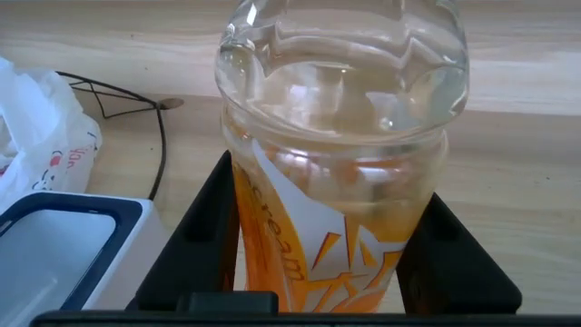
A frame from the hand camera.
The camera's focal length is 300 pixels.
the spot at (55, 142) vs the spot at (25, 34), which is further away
spot at (25, 34)
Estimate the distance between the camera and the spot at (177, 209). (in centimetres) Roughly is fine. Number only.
29
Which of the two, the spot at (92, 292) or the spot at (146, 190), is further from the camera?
spot at (146, 190)
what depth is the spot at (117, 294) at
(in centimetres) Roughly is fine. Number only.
16
